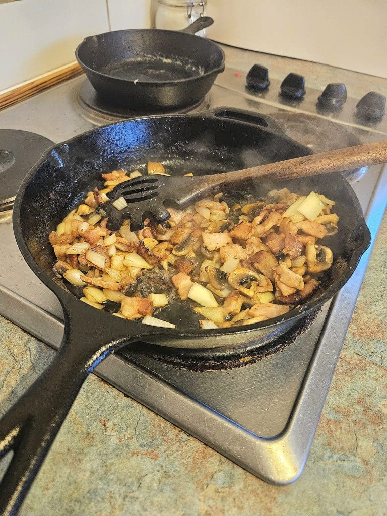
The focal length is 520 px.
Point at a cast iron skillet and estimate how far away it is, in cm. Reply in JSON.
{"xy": [151, 66], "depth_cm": 78.2}
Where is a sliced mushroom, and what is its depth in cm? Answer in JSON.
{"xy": [318, 258], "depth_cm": 48.5}
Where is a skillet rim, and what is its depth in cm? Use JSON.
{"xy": [177, 331], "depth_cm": 35.9}
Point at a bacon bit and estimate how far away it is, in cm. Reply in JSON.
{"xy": [103, 283], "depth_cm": 47.6}
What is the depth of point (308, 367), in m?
0.427
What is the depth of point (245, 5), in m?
0.870
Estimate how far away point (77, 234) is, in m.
0.521
